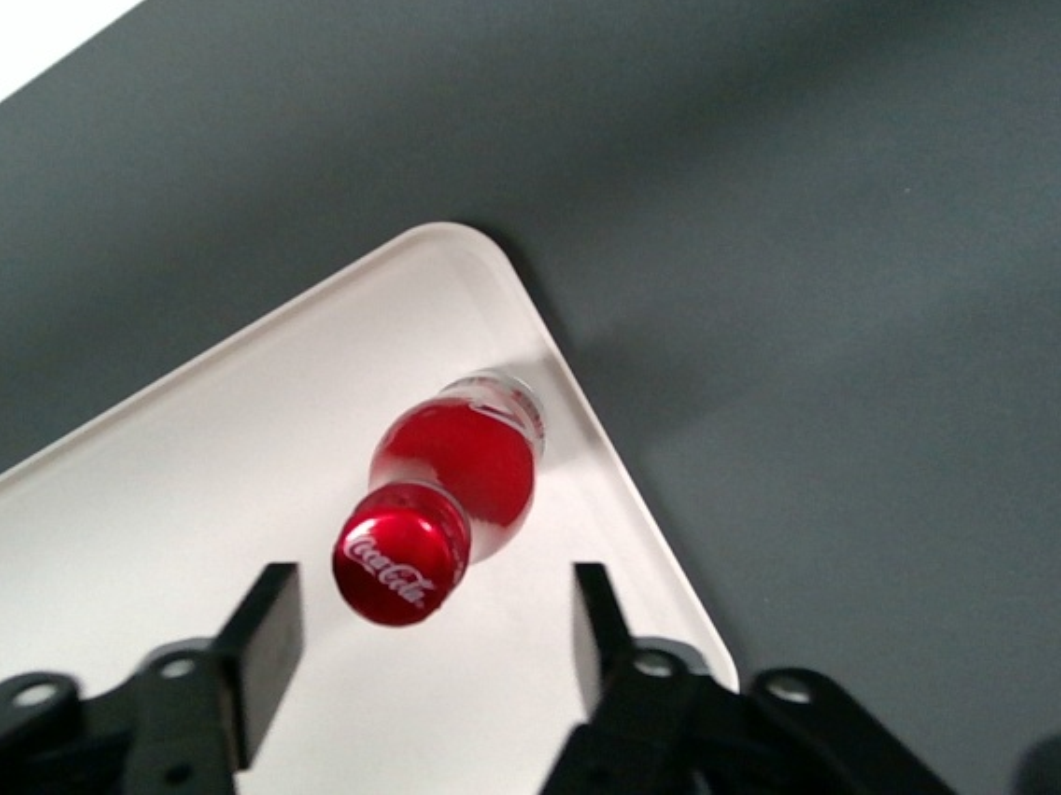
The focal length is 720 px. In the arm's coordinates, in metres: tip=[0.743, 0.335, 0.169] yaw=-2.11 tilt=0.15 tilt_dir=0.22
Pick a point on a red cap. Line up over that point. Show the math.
Red cap: pixel (402, 553)
Going straight down, the gripper lands at: (429, 589)
Gap right in the picture ≈ -0.005 m
Gap up in the picture ≈ 0.009 m
Picture right, in the arm's axes = (cos(yaw), sin(yaw)) = (cos(-2.11), sin(-2.11)) = (-0.513, -0.858)
Picture up, in the arm's axes = (-sin(yaw), cos(yaw)) = (0.858, -0.513)
Move = gap right * picture right + gap up * picture up = -0.005 * (-0.513, -0.858) + 0.009 * (0.858, -0.513) = (0.010, 0.000) m
Target = tip + move = (0.743, 0.335) + (0.010, 0.000) = (0.753, 0.335) m
Distance to move = sqrt(0.010^2 + 0.000^2) = 0.010 m
Already lined up (within 0.02 m)? 0.010 < 0.02, so yes
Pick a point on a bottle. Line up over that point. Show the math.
Bottle: pixel (464, 469)
Going straight down, the gripper lands at: (429, 589)
Gap right in the picture ≈ 0.001 m
Gap up in the picture ≈ 0.017 m
Picture right, in the arm's axes = (cos(yaw), sin(yaw)) = (cos(-2.11), sin(-2.11)) = (-0.513, -0.858)
Picture up, in the arm's axes = (-sin(yaw), cos(yaw)) = (0.858, -0.513)
Move = gap right * picture right + gap up * picture up = 0.001 * (-0.513, -0.858) + 0.017 * (0.858, -0.513) = (0.014, -0.010) m
Target = tip + move = (0.743, 0.335) + (0.014, -0.010) = (0.757, 0.325) m
Distance to move = sqrt(0.014^2 + (-0.010)^2) = 0.017 m
Already lined up (within 0.02 m)? 0.017 < 0.02, so yes
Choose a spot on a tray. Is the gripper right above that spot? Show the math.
Tray: pixel (146, 516)
Going straight down, the gripper lands at: (429, 589)
Gap right in the picture ≈ -0.168 m
Gap up in the picture ≈ -0.028 m, after correcting for the viewing angle (in raw pixels, the point is above the landing spot)
Picture right, in the arm's axes = (cos(yaw), sin(yaw)) = (cos(-2.11), sin(-2.11)) = (-0.513, -0.858)
Picture up, in the arm's axes = (-sin(yaw), cos(yaw)) = (0.858, -0.513)
Move = gap right * picture right + gap up * picture up = -0.168 * (-0.513, -0.858) + (-0.028) * (0.858, -0.513) = (0.062, 0.159) m
Target = tip + move = (0.743, 0.335) + (0.062, 0.159) = (0.805, 0.494) m
Distance to move = sqrt(0.062^2 + 0.159^2) = 0.171 m
Lined up (within 0.02 m)? 0.171 >= 0.02, so no
